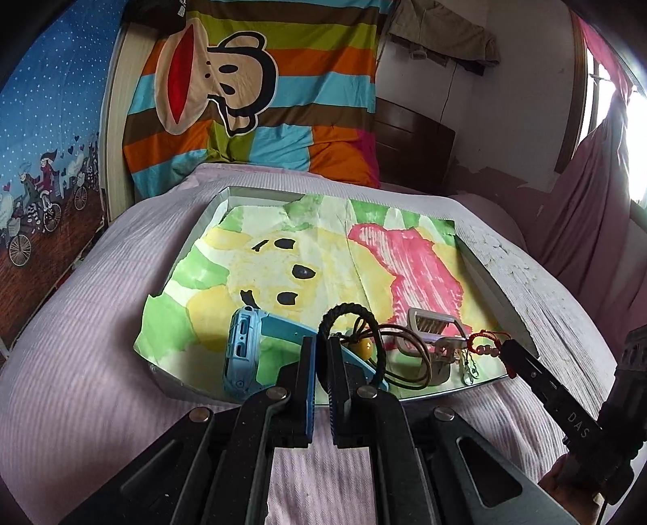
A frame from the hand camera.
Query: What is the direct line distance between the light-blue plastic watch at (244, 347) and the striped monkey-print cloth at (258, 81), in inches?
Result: 55.0 in.
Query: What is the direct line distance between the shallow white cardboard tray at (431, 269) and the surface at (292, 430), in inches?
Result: 11.6 in.
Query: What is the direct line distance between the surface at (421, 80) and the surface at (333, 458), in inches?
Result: 73.6 in.
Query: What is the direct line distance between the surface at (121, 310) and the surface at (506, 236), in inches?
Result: 47.9 in.
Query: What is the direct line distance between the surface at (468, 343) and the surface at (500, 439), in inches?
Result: 3.8 in.
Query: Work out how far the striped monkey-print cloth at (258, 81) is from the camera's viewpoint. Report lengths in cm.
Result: 96.0 cm.
